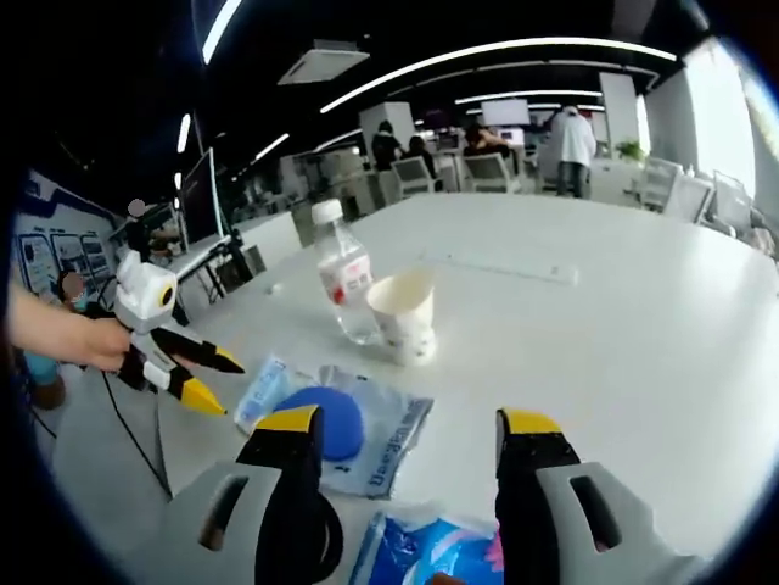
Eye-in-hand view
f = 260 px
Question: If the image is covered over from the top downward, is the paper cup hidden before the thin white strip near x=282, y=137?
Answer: no

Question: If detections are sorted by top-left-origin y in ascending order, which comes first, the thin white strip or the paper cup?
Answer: the thin white strip

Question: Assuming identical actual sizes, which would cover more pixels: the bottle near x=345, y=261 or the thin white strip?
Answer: the bottle

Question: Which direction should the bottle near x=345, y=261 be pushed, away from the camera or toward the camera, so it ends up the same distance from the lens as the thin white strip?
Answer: away from the camera

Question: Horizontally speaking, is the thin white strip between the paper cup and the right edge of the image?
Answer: no

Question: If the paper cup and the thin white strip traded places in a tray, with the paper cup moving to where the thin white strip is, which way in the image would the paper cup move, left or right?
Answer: left

